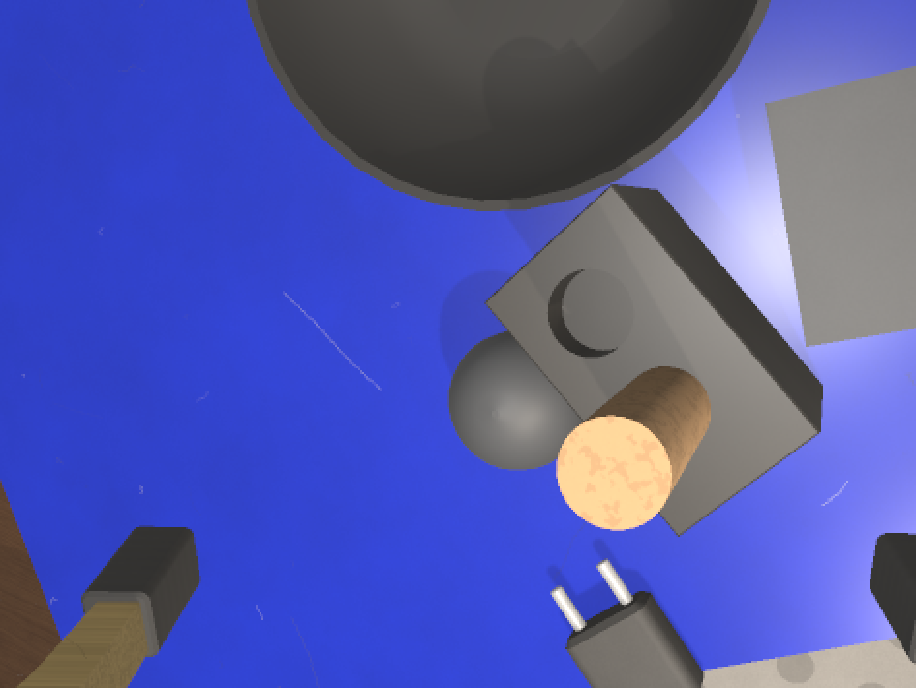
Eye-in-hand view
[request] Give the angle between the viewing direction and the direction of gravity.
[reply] 23°
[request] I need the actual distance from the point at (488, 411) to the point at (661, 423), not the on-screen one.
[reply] 3.9in
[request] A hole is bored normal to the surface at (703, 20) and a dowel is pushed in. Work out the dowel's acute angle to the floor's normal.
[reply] 46°
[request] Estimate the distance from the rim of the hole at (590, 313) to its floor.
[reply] 0.5in
